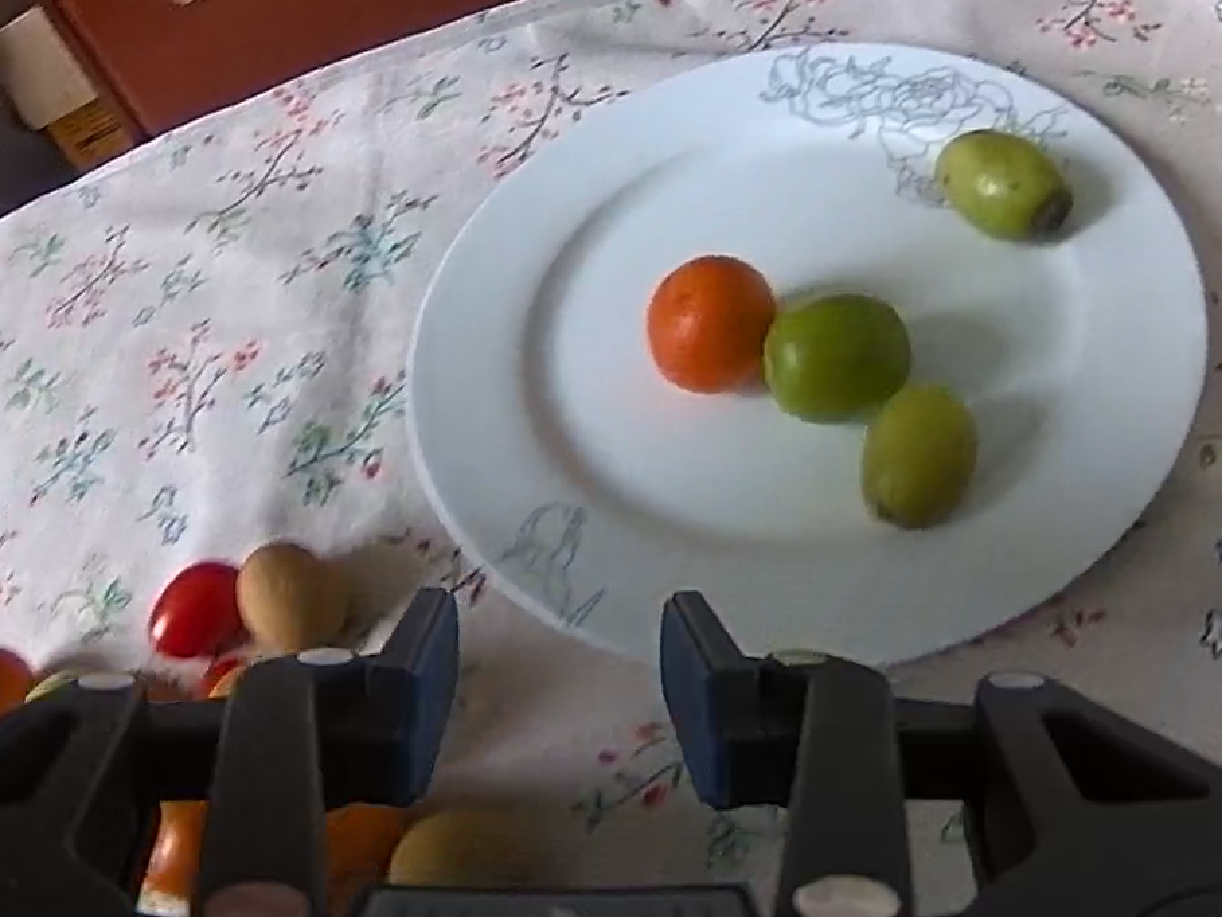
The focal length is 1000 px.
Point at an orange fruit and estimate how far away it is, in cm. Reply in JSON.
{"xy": [711, 324], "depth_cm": 22.7}
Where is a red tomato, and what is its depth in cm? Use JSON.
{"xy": [195, 608], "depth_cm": 24.1}
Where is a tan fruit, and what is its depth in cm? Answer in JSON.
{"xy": [289, 593], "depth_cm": 22.8}
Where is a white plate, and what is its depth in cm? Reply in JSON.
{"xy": [592, 444], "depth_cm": 24.5}
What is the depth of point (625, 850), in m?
0.183
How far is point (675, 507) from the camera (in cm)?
22.6
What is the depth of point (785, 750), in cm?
9.6
